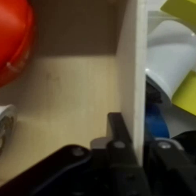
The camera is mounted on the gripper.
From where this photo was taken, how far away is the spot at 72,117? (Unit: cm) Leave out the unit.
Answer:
19.3
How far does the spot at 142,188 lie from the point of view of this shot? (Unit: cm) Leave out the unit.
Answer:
9.4
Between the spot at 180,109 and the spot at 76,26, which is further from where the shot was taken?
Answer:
spot at 180,109
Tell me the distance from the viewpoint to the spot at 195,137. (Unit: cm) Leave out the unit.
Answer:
23.0
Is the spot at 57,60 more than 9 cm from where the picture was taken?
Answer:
Yes.
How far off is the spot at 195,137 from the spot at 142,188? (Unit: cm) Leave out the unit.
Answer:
14.8
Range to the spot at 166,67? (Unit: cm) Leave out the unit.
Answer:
19.3
